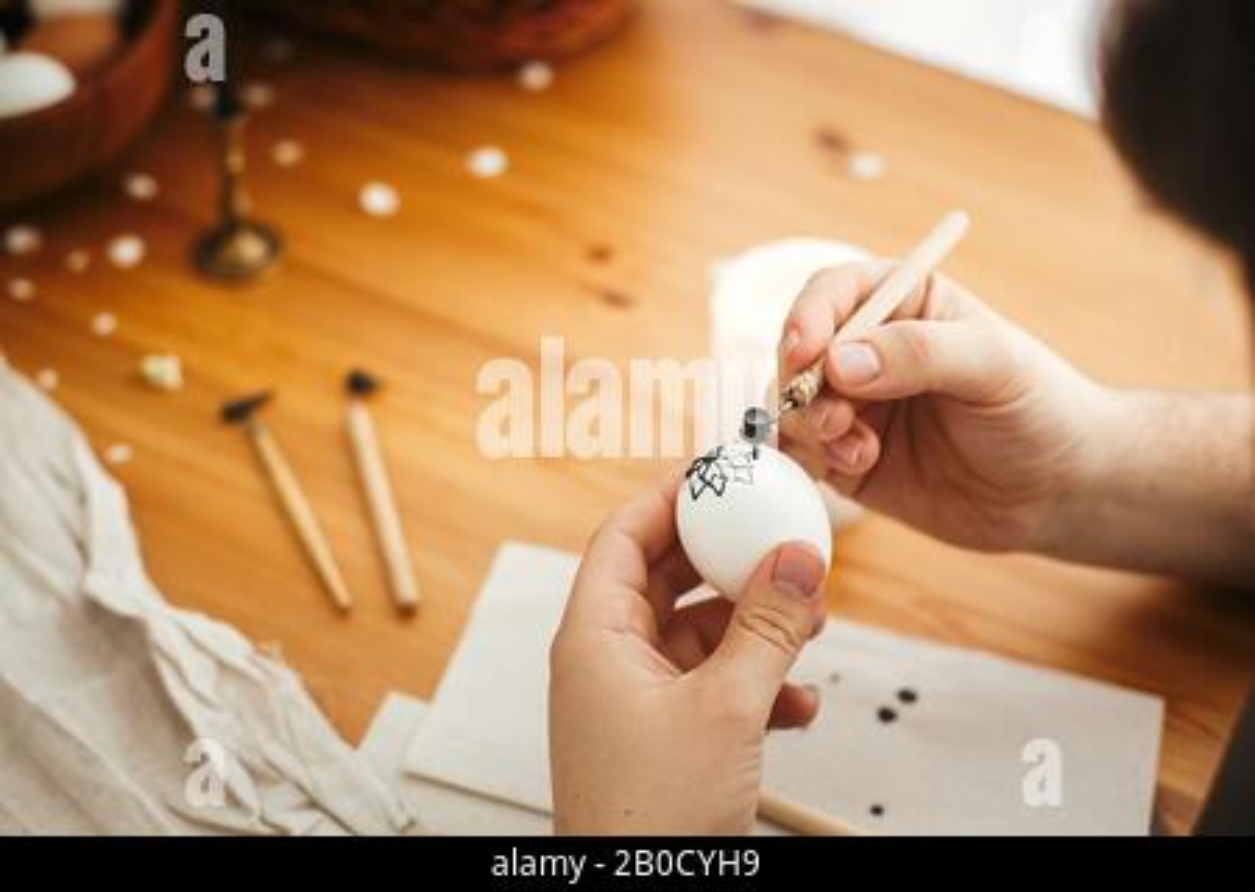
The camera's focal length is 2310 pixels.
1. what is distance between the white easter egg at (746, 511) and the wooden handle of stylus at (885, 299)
10.3 centimetres
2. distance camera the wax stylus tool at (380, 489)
82.9 centimetres
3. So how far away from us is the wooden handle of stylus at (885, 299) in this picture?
74.5 centimetres
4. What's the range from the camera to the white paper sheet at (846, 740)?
77.1 centimetres
